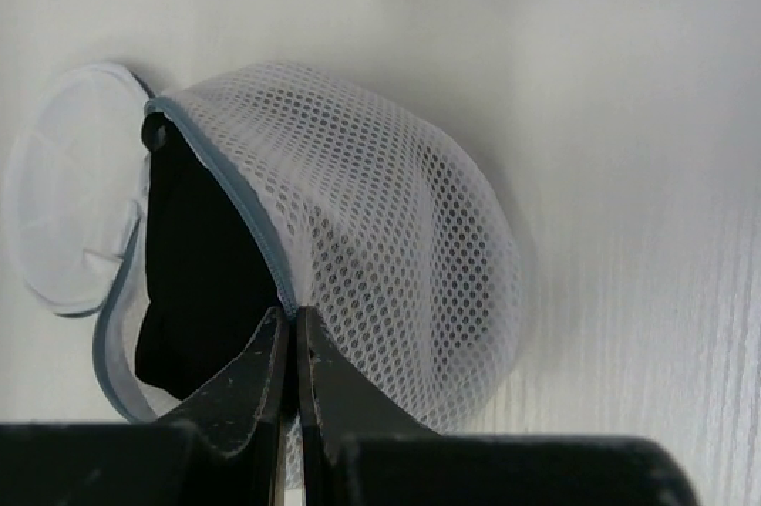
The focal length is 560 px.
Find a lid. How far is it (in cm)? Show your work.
Pixel: (76, 172)
Endpoints: (68, 315), (82, 68)
Size in the image = sqrt((82 - 68)**2 + (315 - 68)**2) = 247 px
Physical size ~ 16.6 cm
Depth = focal length * physical size / size in the image = 560 * 16.6 / 247 = 37.6 cm
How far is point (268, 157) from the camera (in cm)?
16.4
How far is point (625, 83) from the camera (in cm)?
22.1
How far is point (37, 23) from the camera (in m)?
0.395
